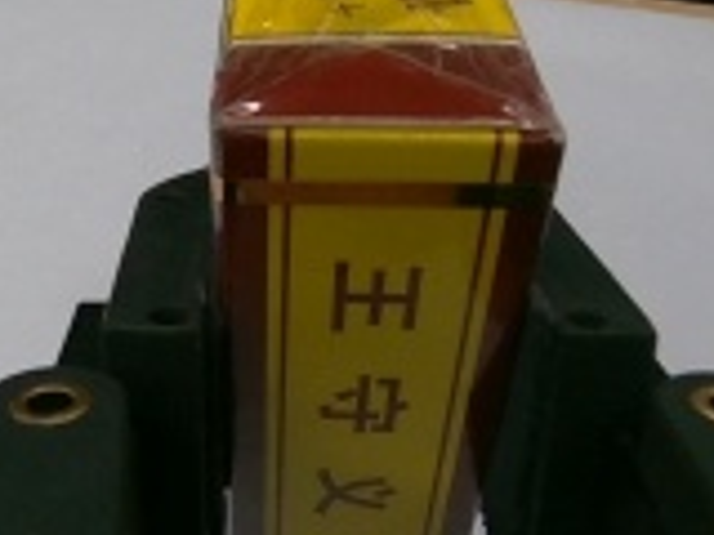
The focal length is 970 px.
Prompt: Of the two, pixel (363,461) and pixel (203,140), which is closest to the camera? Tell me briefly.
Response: Pixel (363,461) is nearer.

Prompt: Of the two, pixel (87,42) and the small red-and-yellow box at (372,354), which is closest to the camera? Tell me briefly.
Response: The small red-and-yellow box at (372,354) is nearer.

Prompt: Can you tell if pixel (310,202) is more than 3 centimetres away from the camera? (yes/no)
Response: Yes.

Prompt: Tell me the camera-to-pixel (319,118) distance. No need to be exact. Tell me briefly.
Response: Its depth is about 7 centimetres.

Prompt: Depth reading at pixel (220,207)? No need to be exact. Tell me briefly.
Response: 8 centimetres.

